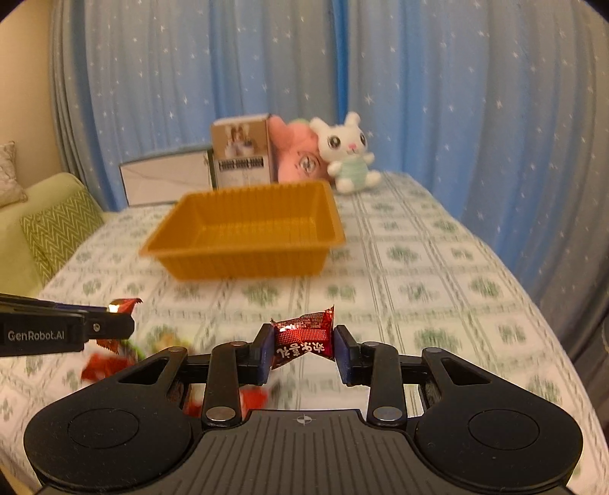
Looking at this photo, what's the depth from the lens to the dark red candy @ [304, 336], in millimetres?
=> That's 126 millimetres.
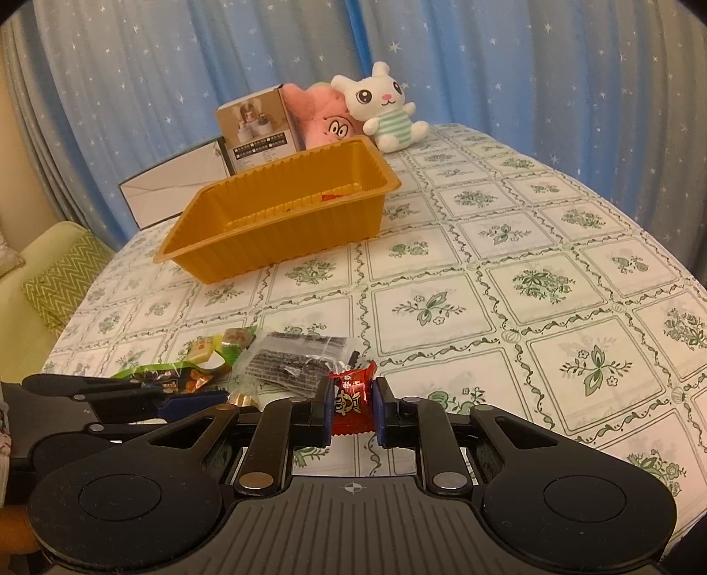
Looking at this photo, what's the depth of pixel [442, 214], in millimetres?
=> That's 357 millimetres.
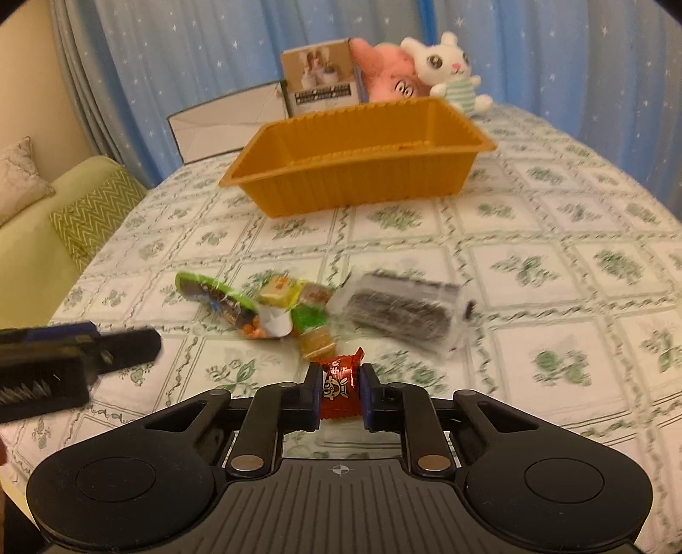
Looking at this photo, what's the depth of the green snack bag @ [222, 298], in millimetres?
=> That's 211 millimetres.
